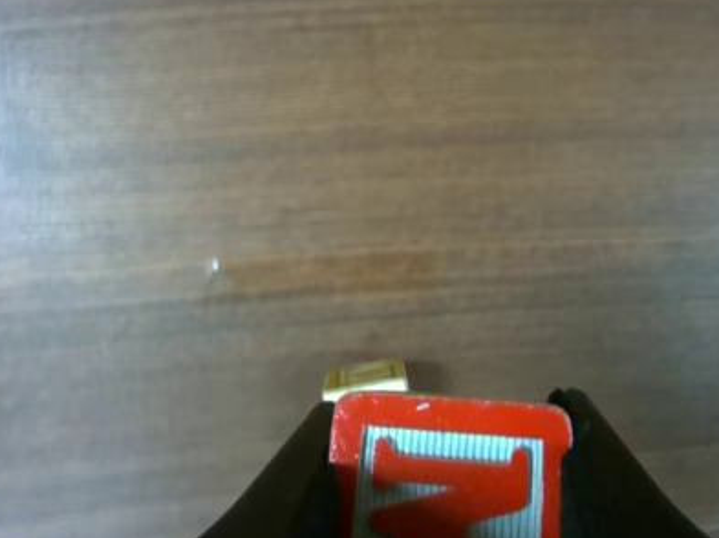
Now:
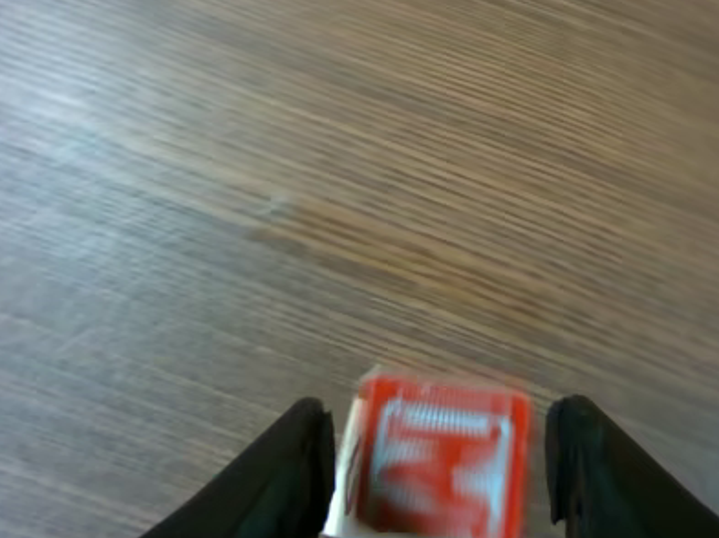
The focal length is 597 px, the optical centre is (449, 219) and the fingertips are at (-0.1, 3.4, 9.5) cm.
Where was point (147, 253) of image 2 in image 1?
[138, 346]
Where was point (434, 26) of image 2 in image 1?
[259, 76]
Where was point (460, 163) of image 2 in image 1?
[327, 182]
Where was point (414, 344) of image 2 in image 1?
[350, 325]
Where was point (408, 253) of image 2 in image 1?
[319, 265]
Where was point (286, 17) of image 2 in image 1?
[139, 118]
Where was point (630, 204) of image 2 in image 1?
[467, 156]
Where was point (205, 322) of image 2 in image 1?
[203, 373]
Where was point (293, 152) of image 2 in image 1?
[200, 230]
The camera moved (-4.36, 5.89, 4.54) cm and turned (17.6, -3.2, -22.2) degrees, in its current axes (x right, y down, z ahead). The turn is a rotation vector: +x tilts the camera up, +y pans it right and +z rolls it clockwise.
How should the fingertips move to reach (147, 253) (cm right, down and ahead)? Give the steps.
In image 1: (138, 346)
Lens distortion: small
Without the rotation = (138, 346) rotated by (-17.6, 3.2, 22.2) degrees = (92, 410)
Disparity in y = 410 - 253 = 157 px
Pixels from centre = 410 - 219 = 191 px
Depth = (focal length * move down - pixels from centre * move ahead) / disparity = (597 * 5.89 - 191 * 4.54) / 157 = (3516.33 - 867.14) / 157 = 2649.19 / 157 = 16.9 cm
Right of the camera = (x - centre x) * depth / focal length = (147 - 449) * 16.9 / 597 = -8.5 cm
Down from the camera = (y - centre y) * depth / focal length = (253 - 219) * 16.9 / 597 = 1.0 cm
From the fingertips = (right, down, depth) - fingertips = (-8.5, 1.0, 16.9) - (-0.1, 3.4, 9.5) = (-8.4, -2.4, 7.4) cm
Between the fingers? no
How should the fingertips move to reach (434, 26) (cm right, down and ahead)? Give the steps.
In image 1: (259, 76)
Lens distortion: small
Without the rotation = (259, 76) rotated by (-17.6, 3.2, 22.2) degrees = (331, 207)
Disparity in y = 207 - 26 = 181 px
Pixels from centre = 207 - 219 = -12 px
Depth = (focal length * move down - pixels from centre * move ahead) / disparity = (597 * 5.89 - (-12) * 4.54) / 181 = (3516.33 - (-54.48)) / 181 = 3570.81 / 181 = 19.7 cm
Right of the camera = (x - centre x) * depth / focal length = (434 - 449) * 19.7 / 597 = -0.5 cm
Down from the camera = (y - centre y) * depth / focal length = (26 - 219) * 19.7 / 597 = -6.4 cm
From the fingertips = (right, down, depth) - fingertips = (-0.5, -6.4, 19.7) - (-0.1, 3.4, 9.5) = (-0.4, -9.8, 10.2) cm
Between the fingers? no
